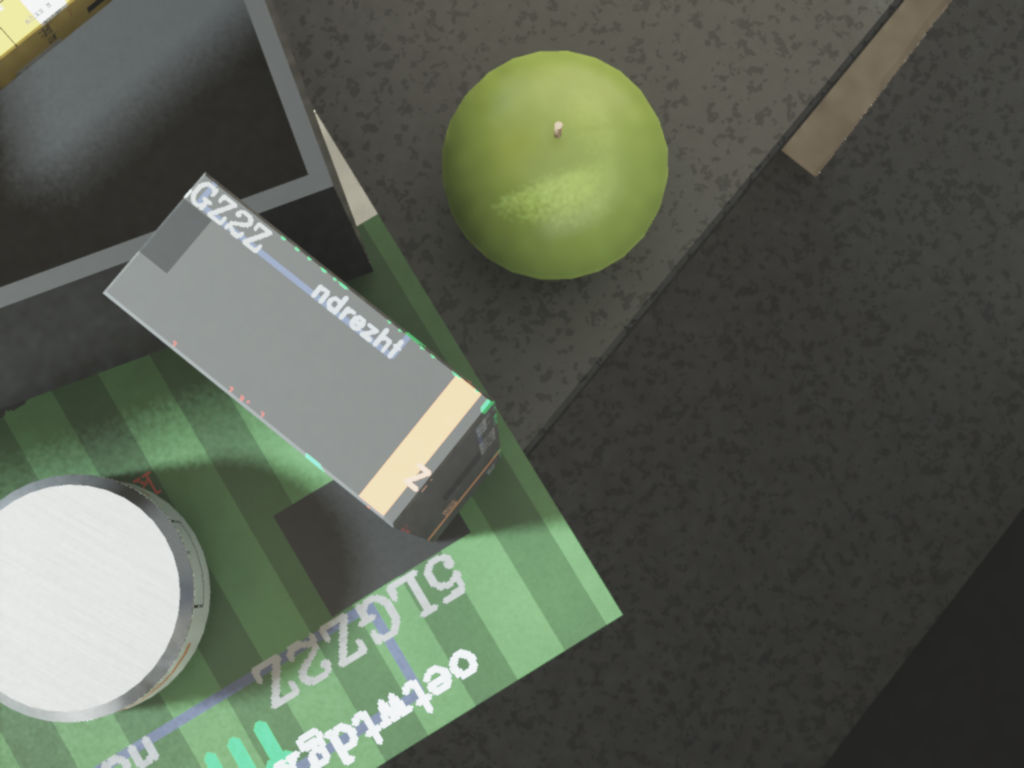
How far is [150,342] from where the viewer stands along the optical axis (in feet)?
1.690

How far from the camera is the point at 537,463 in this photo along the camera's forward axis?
1.214 meters

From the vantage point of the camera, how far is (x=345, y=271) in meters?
0.520

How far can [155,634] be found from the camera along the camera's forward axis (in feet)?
1.586

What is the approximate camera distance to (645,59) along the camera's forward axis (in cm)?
54.7

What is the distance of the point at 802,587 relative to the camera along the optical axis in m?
1.200

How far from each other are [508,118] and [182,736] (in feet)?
0.822

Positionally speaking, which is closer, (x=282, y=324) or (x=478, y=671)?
(x=282, y=324)

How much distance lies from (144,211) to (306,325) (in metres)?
0.211

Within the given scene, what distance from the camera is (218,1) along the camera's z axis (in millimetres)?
547

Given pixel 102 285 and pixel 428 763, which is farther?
pixel 428 763

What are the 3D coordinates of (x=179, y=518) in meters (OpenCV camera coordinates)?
(-0.120, 0.049, 0.511)

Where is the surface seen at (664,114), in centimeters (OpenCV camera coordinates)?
(5.9, -10.4, 54.4)

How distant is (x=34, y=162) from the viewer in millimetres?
539

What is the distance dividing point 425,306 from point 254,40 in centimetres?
12.3

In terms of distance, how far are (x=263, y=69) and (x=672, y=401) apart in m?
0.730

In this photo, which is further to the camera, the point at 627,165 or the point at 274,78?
the point at 627,165

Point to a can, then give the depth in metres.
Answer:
(95,597), 0.485 metres
